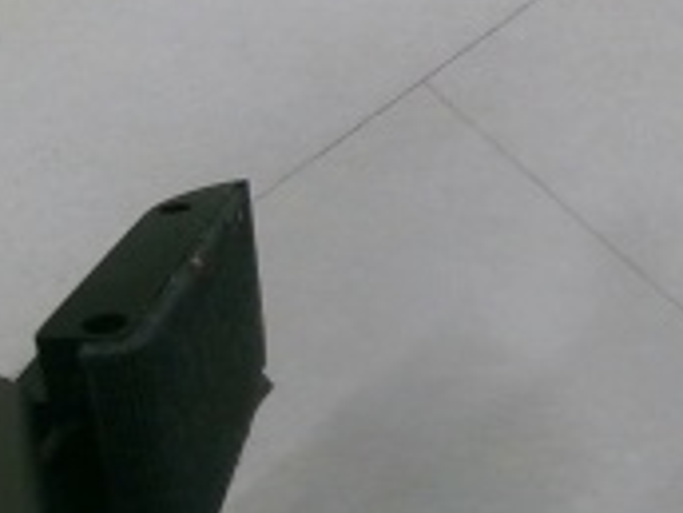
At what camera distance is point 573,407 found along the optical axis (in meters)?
0.126

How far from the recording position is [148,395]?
80 mm

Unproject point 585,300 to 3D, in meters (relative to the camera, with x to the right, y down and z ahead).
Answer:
(0.039, 0.007, 0.135)

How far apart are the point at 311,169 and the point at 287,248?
0.053 feet

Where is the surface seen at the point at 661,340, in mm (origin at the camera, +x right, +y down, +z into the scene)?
(50, 13, 129)

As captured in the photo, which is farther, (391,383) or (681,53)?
(681,53)

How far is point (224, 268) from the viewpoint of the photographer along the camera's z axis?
0.100 metres

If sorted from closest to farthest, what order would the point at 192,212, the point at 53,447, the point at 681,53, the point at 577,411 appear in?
the point at 53,447 → the point at 192,212 → the point at 577,411 → the point at 681,53

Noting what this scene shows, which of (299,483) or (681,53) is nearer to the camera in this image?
(299,483)

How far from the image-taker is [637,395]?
4.94 inches

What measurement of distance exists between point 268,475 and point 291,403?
12mm

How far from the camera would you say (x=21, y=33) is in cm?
18.0

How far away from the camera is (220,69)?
16.9 cm

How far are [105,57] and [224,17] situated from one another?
2.4 centimetres

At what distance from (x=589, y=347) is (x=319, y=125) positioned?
0.208 feet

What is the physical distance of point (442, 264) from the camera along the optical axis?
0.464 ft

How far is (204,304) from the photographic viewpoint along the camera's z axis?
93 mm

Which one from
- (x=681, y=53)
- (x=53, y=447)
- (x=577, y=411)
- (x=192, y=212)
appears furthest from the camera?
(x=681, y=53)

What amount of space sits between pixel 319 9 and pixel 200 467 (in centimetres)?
10.8

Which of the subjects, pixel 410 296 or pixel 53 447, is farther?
pixel 410 296

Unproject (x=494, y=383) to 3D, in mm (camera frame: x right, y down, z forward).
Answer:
(24, 20, 130)

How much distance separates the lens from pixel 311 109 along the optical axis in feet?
0.531
